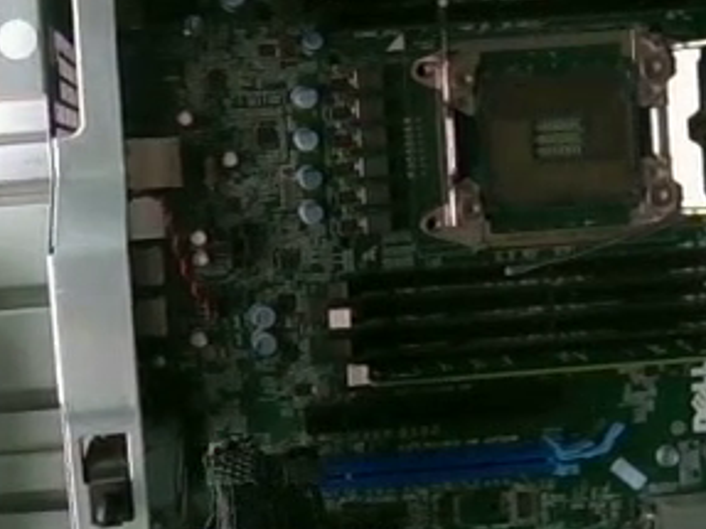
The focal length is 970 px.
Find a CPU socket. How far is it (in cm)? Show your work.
Location: (549, 119)
Endpoints: (441, 146), (667, 132)
Apparent span = √((667 - 441)² + (146 - 132)²) = 226 px
Actual span ≈ 8.2 cm
Depth = focal length · actual span / apparent span = 970 · 8.2 / 226 = 35.2 cm
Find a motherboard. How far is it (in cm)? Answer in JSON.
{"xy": [535, 200], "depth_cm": 35.2}
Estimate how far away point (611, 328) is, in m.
0.35
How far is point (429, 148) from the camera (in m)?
0.35
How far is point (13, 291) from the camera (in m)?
0.37
